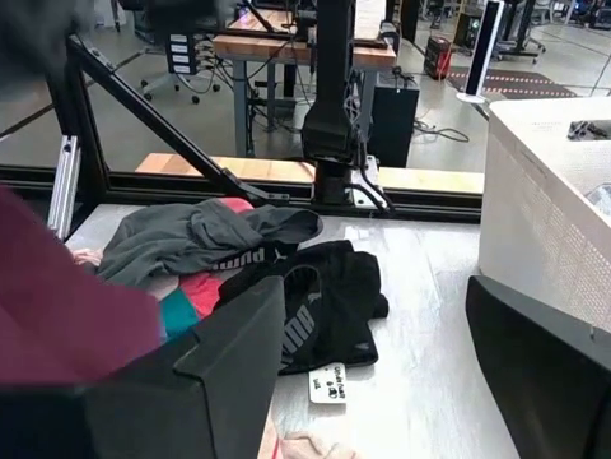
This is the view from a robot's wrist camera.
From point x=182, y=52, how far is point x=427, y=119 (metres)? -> 2.18 metres
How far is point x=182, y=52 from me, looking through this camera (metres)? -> 1.84 metres
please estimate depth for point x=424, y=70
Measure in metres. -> 4.54 metres
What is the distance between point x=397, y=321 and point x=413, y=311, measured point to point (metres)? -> 0.03 metres
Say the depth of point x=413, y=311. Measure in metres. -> 0.48 metres
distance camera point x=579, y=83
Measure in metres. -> 3.90 metres
